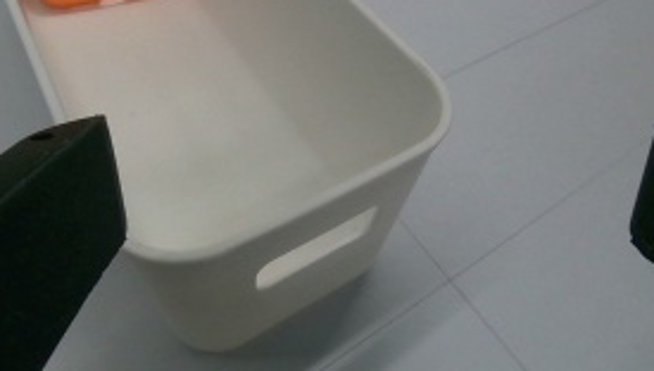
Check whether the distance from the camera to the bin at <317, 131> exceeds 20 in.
No.
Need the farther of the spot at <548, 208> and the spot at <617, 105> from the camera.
The spot at <617, 105>.
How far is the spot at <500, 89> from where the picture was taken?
Around 11.1 in.
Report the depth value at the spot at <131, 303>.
Around 7.9 in.
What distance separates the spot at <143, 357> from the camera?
Around 7.5 in.
